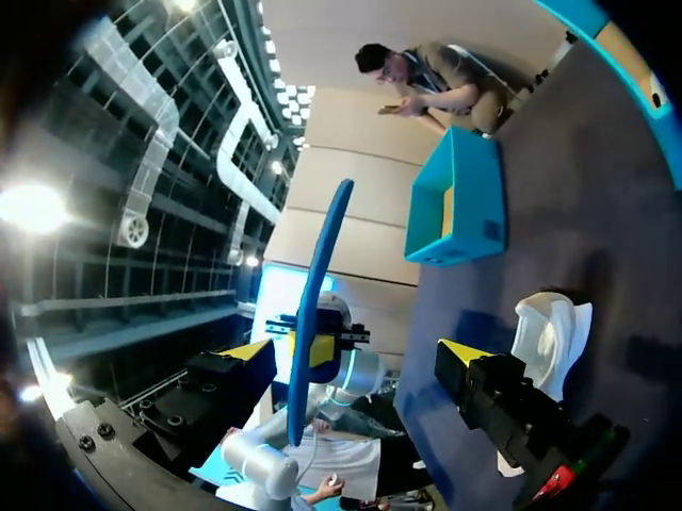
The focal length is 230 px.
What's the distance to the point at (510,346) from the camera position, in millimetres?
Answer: about 331 millimetres
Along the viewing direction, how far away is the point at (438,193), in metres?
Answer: about 0.796 metres
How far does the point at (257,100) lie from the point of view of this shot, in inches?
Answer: about 177.8 inches
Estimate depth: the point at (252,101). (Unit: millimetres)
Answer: about 4228 millimetres
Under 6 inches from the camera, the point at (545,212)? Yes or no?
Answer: no
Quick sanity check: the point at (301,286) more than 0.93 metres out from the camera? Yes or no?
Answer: yes
